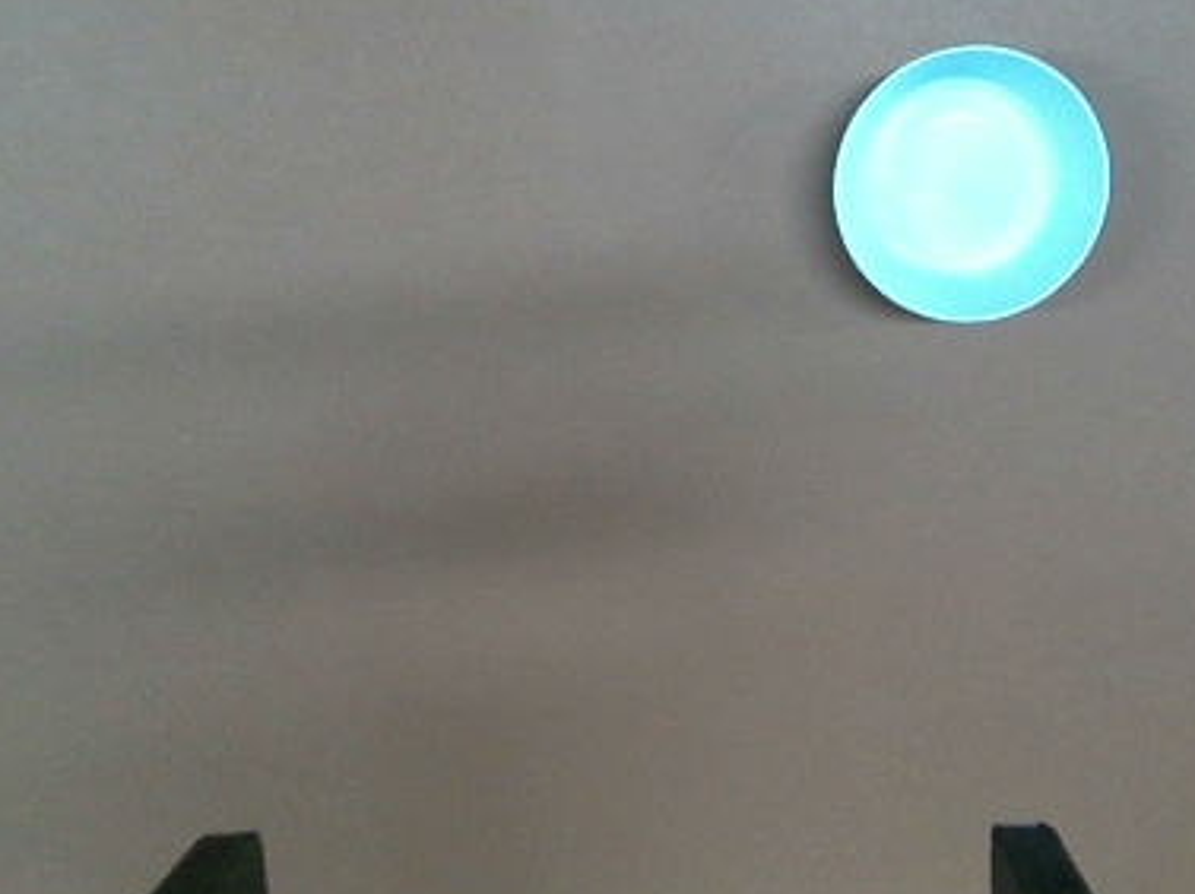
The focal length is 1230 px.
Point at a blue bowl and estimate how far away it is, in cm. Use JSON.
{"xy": [968, 185], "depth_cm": 56.9}
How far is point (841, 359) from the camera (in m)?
0.597
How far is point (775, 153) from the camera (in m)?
0.574
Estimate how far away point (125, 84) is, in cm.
58.2
